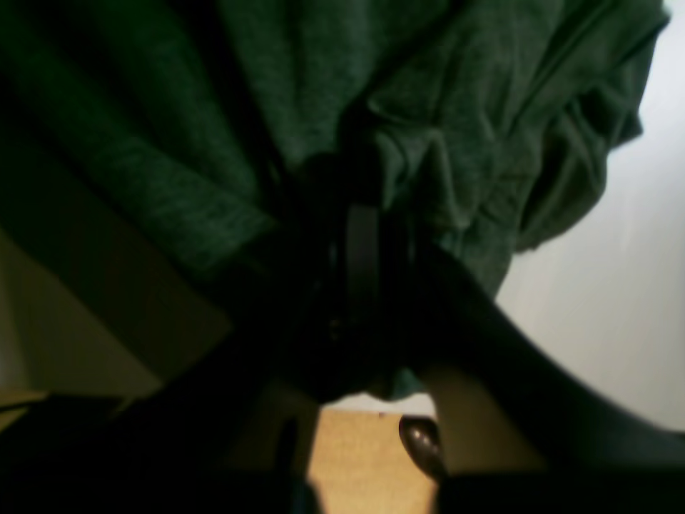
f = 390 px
The spot at pixel (x=678, y=35) sits 20 centimetres from the camera.
The spot at pixel (x=48, y=280) sits 18 centimetres from the camera.
The spot at pixel (x=423, y=213) sits 12 centimetres from the camera.
The spot at pixel (x=503, y=204) sits 14 centimetres from the camera.
The spot at pixel (x=53, y=298) sits 18 centimetres from the camera.
